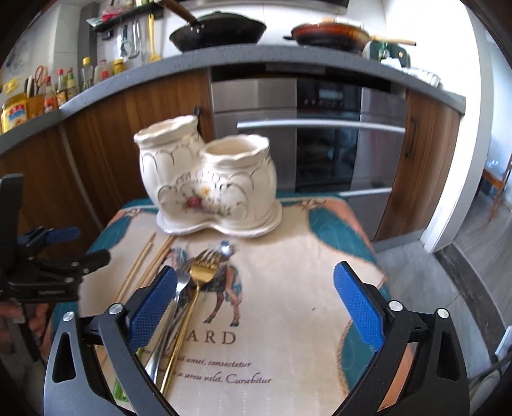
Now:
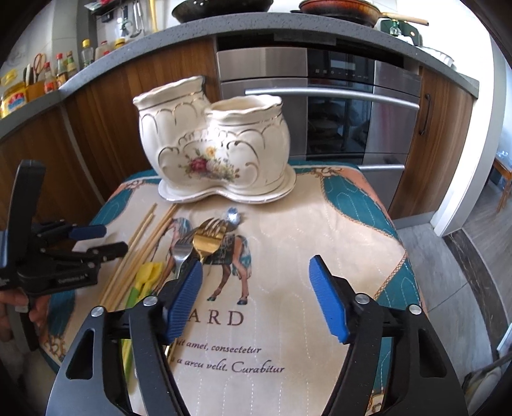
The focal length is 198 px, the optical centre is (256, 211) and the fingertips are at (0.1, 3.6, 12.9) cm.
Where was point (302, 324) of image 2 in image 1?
[287, 342]
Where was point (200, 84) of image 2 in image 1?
[196, 125]
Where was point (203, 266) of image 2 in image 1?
[199, 292]
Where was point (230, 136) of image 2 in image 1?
[223, 179]
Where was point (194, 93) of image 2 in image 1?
[190, 135]
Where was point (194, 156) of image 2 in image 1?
[190, 195]
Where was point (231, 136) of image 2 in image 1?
[224, 179]
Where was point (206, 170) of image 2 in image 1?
[201, 207]
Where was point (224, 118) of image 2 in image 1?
[217, 162]
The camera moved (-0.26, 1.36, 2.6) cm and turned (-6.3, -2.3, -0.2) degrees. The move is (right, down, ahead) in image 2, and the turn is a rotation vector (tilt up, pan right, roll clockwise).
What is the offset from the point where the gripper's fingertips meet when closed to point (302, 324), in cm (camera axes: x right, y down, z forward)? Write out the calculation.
Same point in image 1: (287, 342)
Lens distortion: too large to triangulate
Depth ≈ 13.1 cm
Right of the camera ≈ 3.6 cm
Down from the camera ≈ 8.6 cm
From the fingertips = (right, down, depth) - fingertips = (3.6, 8.6, 13.1) - (0.1, 3.6, 12.9) = (3.5, 5.0, 0.2) cm
Between the fingers? no
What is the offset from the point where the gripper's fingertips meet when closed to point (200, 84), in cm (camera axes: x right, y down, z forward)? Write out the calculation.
Same point in image 1: (196, 125)
Lens distortion: too large to triangulate
Depth ≈ 17.5 cm
Right of the camera ≈ -6.0 cm
Down from the camera ≈ -13.8 cm
From the fingertips = (right, down, depth) - fingertips = (-6.0, -13.8, 17.5) - (0.1, 3.6, 12.9) = (-6.1, -17.4, 4.6) cm
Between the fingers? no
